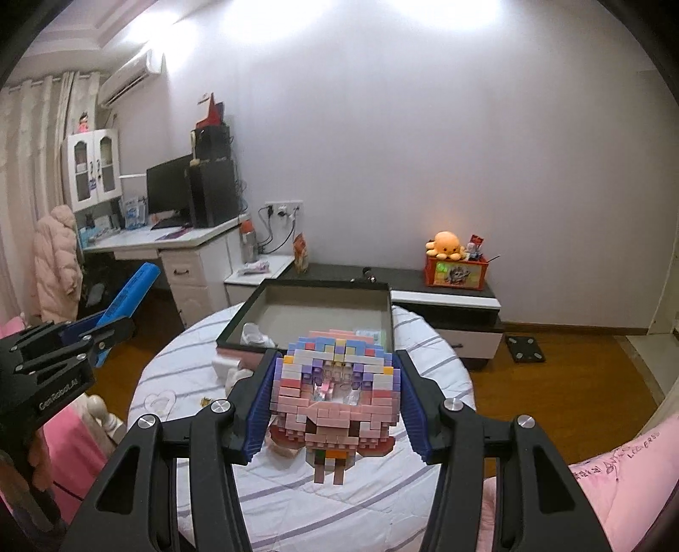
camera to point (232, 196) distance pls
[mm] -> It's 1408 millimeters away.
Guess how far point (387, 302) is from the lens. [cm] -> Maybe 53.1 centimeters.
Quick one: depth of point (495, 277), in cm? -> 139.0 centimeters, roughly.
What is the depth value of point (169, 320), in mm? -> Its depth is about 1780 millimeters.
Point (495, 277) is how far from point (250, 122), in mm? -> I get 1759 millimeters.
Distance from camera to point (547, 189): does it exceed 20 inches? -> Yes.
